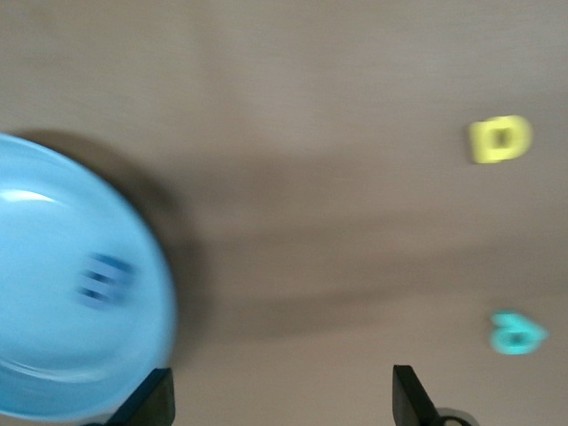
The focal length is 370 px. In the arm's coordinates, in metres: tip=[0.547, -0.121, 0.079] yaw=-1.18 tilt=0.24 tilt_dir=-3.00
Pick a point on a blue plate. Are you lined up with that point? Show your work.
Blue plate: pixel (88, 308)
Spot straight below the gripper: (300, 284)
Error right in the image ≈ -0.147 m
Error up in the image ≈ -0.015 m
Image right, in the arm's axes = (cos(yaw), sin(yaw)) = (cos(-1.18), sin(-1.18)) = (0.381, -0.925)
Image up, in the arm's axes = (-sin(yaw), cos(yaw)) = (0.925, 0.381)
Move = error right × image right + error up × image up = -0.147 × (0.381, -0.925) + (-0.015) × (0.925, 0.381) = (-0.070, 0.130) m
New position = tip + move = (0.547, -0.121) + (-0.070, 0.130) = (0.477, 0.009) m
Length of the move = √((-0.070)² + 0.130²) = 0.148 m
Lined up (within 0.02 m)? 0.148 ≥ 0.02, so no
